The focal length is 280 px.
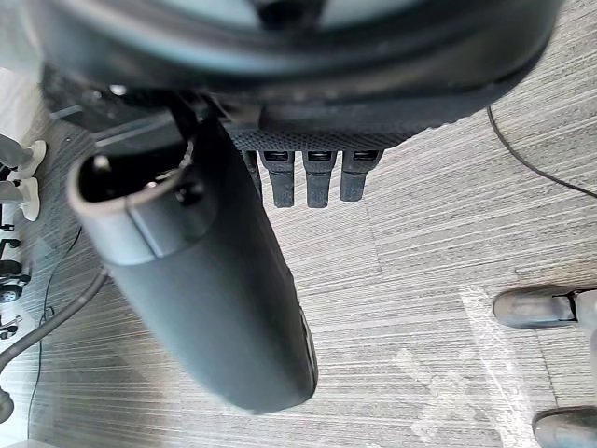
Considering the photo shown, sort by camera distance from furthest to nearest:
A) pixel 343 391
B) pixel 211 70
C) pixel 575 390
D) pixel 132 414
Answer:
pixel 132 414 > pixel 343 391 > pixel 575 390 > pixel 211 70

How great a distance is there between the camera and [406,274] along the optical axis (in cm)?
60.8

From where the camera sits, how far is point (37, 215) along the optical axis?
1540mm

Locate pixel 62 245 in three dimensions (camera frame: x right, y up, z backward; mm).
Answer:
(-1164, -81, -1360)

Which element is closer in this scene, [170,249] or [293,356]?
[170,249]

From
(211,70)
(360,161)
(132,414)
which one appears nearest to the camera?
(211,70)

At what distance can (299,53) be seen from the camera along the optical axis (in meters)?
0.044

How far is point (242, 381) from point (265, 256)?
0.115ft

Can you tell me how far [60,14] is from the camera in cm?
4.1

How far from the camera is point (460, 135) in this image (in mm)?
573

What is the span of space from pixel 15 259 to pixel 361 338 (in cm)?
208.6

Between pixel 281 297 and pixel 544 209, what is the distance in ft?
1.976

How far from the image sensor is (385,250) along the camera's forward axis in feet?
2.080

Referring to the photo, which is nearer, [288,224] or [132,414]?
[288,224]

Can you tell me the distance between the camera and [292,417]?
28.23 inches

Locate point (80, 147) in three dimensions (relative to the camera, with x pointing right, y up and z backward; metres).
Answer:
(-1.090, 0.392, -1.381)

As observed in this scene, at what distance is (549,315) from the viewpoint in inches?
18.03

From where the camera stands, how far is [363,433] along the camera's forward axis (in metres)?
0.633

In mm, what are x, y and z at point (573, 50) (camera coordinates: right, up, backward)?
(479, 315, -488)

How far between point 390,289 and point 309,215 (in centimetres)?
27.2

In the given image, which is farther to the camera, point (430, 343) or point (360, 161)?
point (430, 343)

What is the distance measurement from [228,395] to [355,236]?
612 mm

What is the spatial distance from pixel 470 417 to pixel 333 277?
37.6 centimetres
